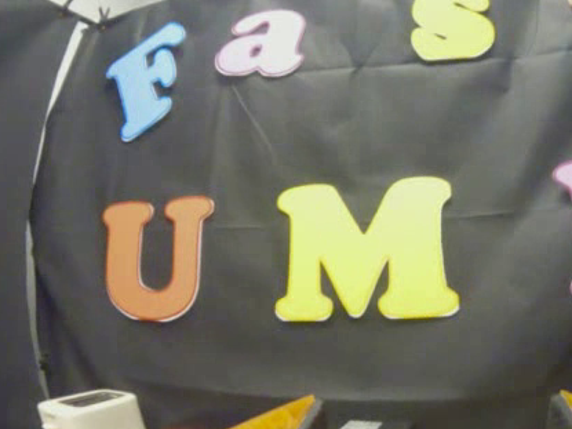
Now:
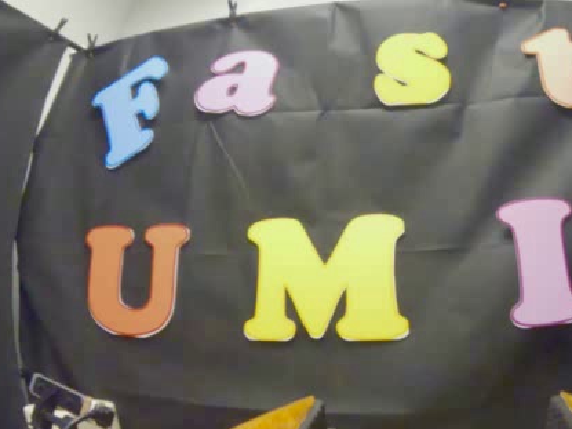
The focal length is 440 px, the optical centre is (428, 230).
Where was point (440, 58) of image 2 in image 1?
[482, 11]
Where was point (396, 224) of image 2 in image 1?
[441, 187]
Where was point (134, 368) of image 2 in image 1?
[158, 356]
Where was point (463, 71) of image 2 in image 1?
[508, 24]
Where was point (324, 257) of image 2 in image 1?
[363, 226]
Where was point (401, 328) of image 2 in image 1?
[451, 304]
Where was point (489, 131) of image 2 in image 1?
[540, 86]
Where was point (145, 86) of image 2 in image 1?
[161, 53]
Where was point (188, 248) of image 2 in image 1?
[212, 222]
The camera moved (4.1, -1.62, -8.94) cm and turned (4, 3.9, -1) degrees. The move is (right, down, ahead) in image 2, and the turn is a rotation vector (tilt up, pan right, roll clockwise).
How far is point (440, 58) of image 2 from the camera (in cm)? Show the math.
In image 1: (482, 11)
Lens distortion: too large to triangulate
Estimated depth ~ 105.2 cm
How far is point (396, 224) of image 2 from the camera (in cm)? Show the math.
In image 1: (441, 187)
Lens distortion: too large to triangulate
Estimated depth ~ 94.2 cm
